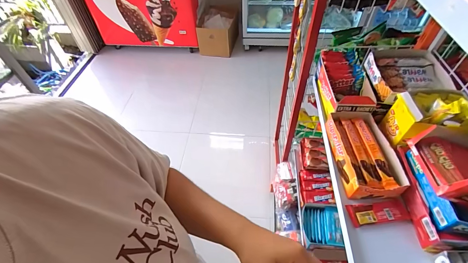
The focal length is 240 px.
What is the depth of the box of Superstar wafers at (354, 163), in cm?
57.8
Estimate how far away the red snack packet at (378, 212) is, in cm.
50.9
